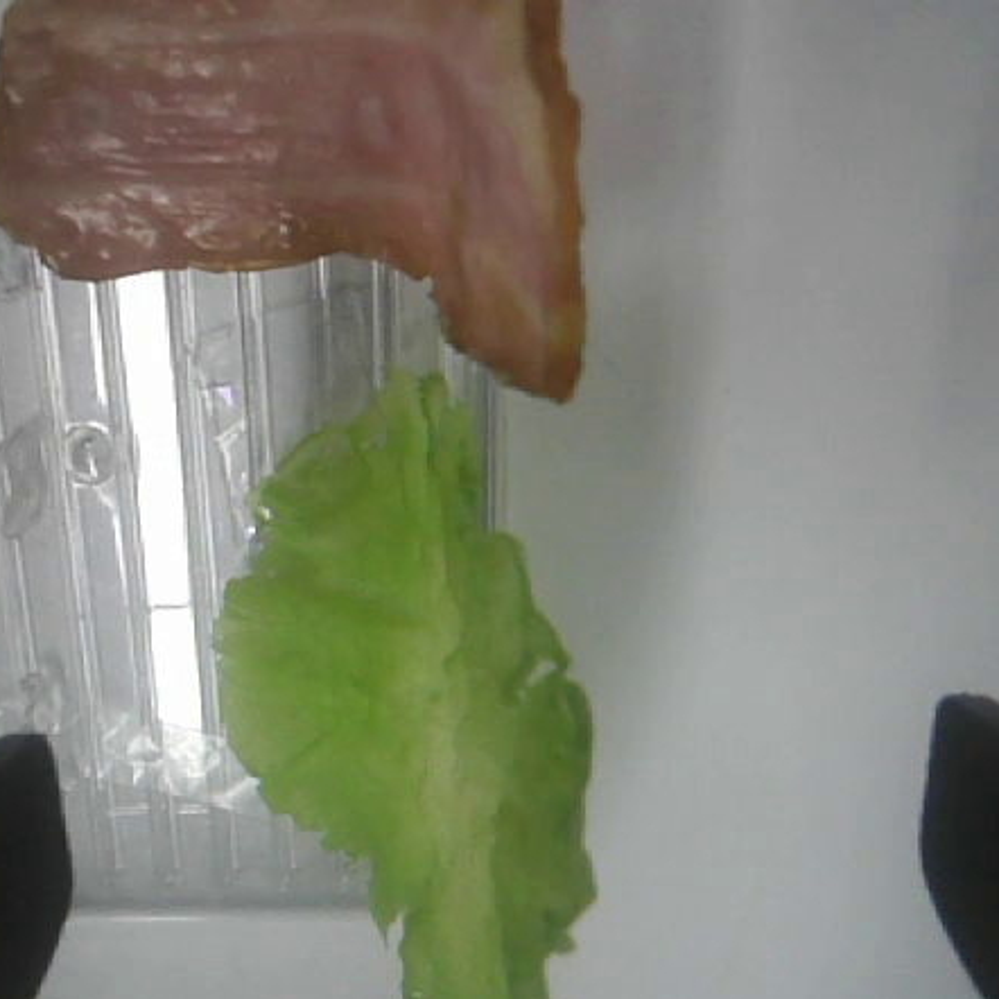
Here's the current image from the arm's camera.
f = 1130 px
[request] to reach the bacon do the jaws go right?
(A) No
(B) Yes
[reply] (A)
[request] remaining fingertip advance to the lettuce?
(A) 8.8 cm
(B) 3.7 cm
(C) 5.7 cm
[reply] (C)
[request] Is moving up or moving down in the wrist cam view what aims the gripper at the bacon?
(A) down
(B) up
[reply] (B)
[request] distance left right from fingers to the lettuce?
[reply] 1.1 cm to the left.
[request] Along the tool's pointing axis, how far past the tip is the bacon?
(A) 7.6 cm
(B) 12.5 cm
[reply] (A)
